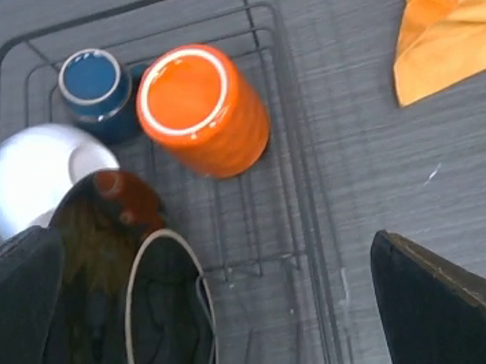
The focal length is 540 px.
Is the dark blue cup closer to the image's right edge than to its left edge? no
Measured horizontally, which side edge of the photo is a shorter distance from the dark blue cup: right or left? left
